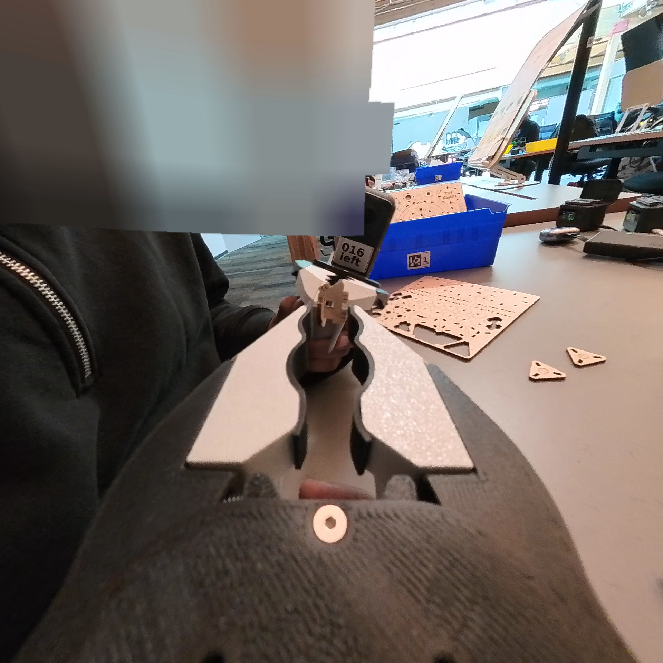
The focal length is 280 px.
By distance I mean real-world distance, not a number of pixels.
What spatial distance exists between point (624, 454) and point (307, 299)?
237 millimetres

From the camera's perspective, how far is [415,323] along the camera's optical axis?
14.73 inches

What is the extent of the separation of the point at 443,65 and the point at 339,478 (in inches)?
262.06

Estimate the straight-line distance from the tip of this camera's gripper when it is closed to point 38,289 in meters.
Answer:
0.176

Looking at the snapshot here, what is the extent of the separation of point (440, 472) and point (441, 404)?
20 mm

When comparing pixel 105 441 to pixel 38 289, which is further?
pixel 105 441

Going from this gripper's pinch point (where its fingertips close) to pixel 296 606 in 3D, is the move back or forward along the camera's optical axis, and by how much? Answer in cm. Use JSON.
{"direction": "back", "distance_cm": 11.2}

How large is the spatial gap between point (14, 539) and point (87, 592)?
0.471ft

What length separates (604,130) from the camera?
3.726 m

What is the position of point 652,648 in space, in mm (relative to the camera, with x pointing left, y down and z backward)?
(-137, 135, -119)

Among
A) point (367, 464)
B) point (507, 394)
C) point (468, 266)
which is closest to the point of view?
point (367, 464)

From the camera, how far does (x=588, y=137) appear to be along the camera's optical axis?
3.540 metres

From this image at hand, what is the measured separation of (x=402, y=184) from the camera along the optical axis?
165.4 centimetres

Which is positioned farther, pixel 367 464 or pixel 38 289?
pixel 38 289

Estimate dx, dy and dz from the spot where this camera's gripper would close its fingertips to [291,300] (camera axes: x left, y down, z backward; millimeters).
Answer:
(35, -13, -95)

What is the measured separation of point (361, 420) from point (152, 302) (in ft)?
0.795

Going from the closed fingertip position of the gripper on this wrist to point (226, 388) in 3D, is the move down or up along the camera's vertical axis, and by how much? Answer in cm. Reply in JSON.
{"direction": "down", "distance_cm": 3.1}

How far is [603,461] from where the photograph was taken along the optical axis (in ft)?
0.615

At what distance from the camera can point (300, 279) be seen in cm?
19.9

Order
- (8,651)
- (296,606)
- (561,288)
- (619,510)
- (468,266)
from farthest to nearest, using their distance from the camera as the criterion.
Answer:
1. (468,266)
2. (561,288)
3. (619,510)
4. (8,651)
5. (296,606)

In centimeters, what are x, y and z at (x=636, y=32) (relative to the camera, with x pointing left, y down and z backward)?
(-190.5, -186.6, -173.7)

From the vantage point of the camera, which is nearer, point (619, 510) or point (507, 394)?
point (619, 510)

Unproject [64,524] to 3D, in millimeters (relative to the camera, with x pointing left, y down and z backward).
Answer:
(139, 100, -145)

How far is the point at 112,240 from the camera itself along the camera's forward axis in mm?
226

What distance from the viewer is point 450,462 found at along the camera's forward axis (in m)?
0.064

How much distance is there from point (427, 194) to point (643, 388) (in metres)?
0.536

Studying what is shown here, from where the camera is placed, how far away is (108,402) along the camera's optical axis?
0.199 metres
